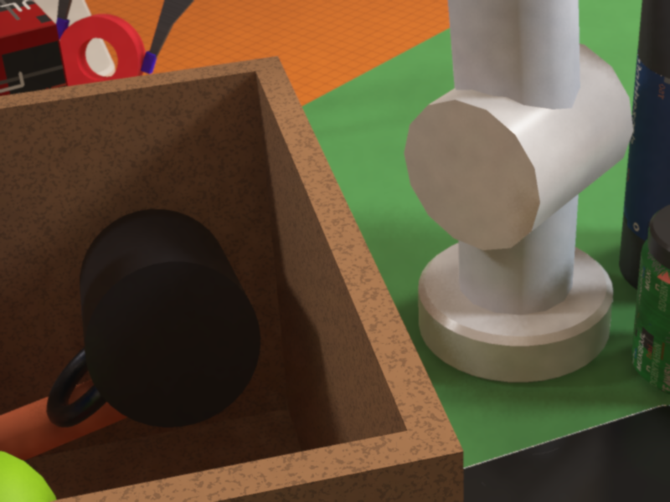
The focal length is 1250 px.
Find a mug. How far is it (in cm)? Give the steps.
Pixel: (158, 325)
Edges: (81, 310), (259, 355)
Size in pixels = sqrt((259 - 81)^2 + (355 - 310)^2) = 184 px
Actual size ≈ 8.2 cm
Distance = focal length * actual size / size in pixels = 1250 * 8.2 / 184 = 55.7 cm
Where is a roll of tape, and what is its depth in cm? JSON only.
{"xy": [109, 32], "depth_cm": 93.5}
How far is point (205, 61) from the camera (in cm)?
316.8
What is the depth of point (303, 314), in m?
0.588
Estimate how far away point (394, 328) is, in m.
0.431
